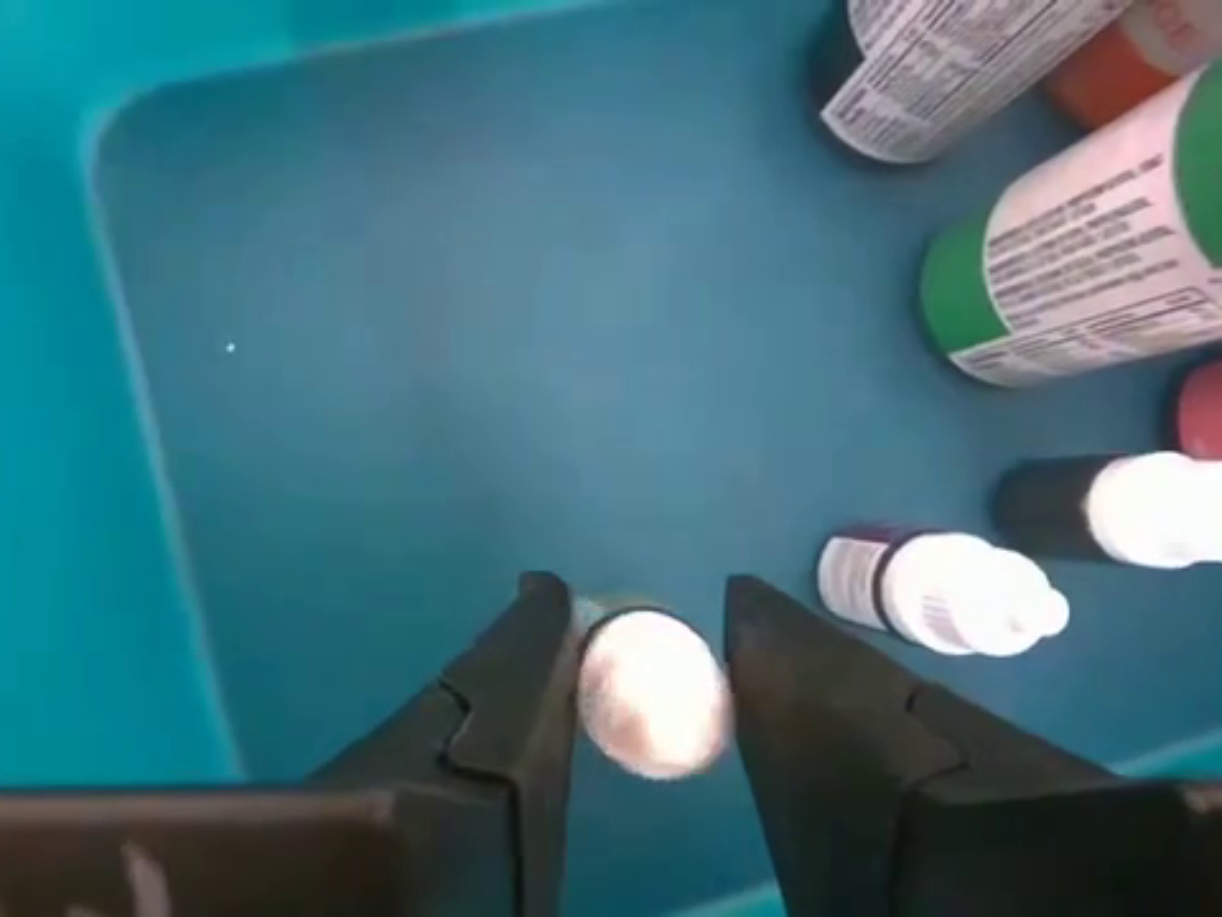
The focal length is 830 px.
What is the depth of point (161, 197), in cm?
14.2
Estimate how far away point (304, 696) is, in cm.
14.1
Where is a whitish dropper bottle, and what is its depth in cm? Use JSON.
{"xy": [650, 699], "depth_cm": 9.0}
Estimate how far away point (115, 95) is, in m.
0.140
